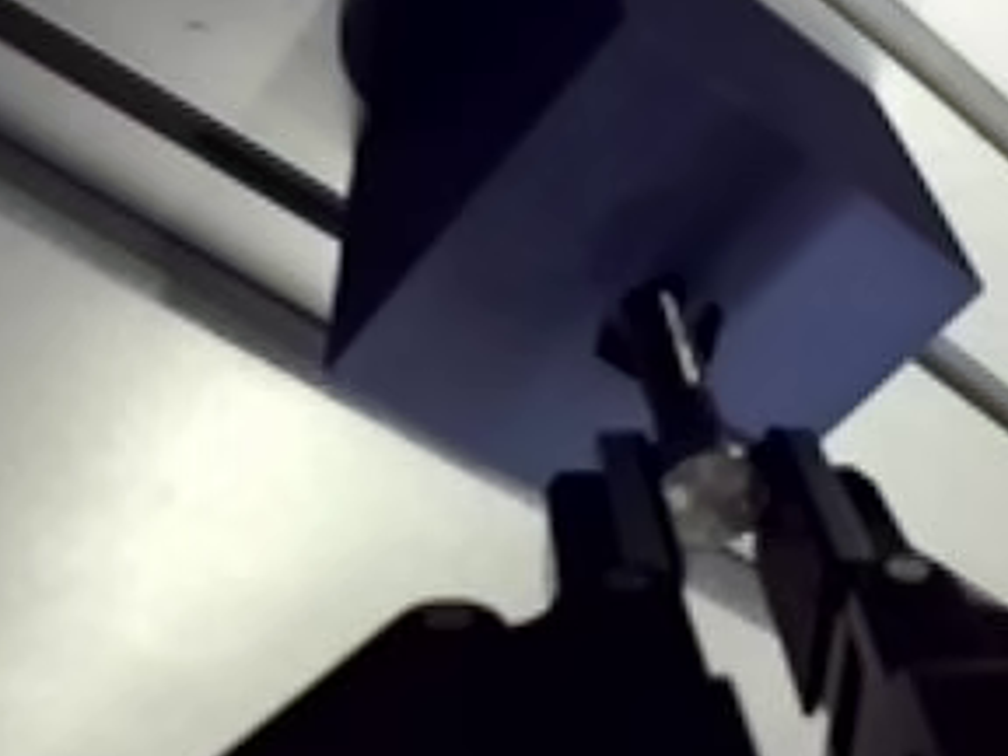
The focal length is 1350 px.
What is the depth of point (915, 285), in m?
0.20
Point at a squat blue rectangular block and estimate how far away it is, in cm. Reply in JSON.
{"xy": [603, 173], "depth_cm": 18.8}
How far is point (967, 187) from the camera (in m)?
0.27
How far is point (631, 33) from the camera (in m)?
0.17
